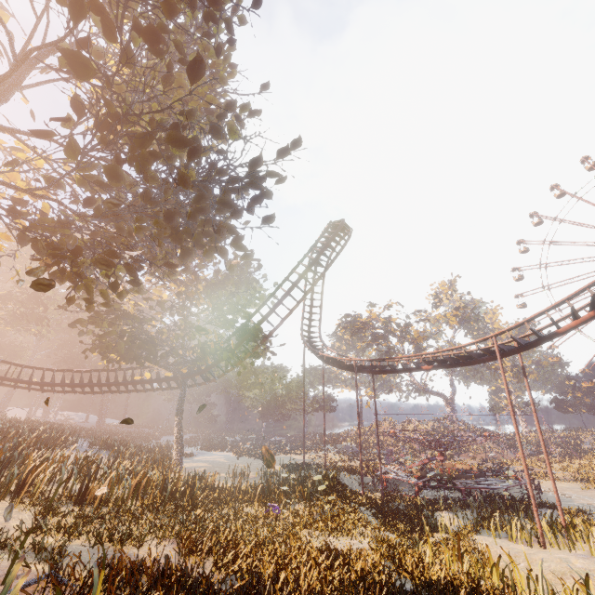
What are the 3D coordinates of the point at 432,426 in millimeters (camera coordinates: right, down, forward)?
(23644, 22506, 52000)

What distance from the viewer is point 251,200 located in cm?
757

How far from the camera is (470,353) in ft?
58.9

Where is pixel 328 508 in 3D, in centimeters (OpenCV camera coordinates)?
(149, 1007, 1423)

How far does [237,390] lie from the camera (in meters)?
75.0

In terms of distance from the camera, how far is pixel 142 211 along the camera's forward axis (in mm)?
7035

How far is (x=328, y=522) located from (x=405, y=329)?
50.3 meters

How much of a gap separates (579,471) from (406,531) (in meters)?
30.9

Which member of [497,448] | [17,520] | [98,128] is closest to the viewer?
[98,128]

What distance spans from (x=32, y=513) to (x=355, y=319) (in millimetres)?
51364

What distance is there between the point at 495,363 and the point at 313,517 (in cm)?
5680

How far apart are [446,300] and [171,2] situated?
2895 inches

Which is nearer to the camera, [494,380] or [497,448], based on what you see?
[497,448]

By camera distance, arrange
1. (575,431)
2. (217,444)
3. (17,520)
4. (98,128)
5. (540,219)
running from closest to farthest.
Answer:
(98,128), (17,520), (217,444), (540,219), (575,431)

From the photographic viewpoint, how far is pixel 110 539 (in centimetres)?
693

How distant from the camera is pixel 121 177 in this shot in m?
5.75

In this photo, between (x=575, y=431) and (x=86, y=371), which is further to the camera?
(x=575, y=431)

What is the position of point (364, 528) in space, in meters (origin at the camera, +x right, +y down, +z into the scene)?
(2.64, 9.03, 11.63)

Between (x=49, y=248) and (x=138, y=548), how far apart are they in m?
7.84

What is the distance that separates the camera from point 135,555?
6.53 metres

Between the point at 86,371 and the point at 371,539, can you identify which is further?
the point at 86,371

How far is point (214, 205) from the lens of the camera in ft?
24.9

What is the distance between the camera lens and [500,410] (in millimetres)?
75375
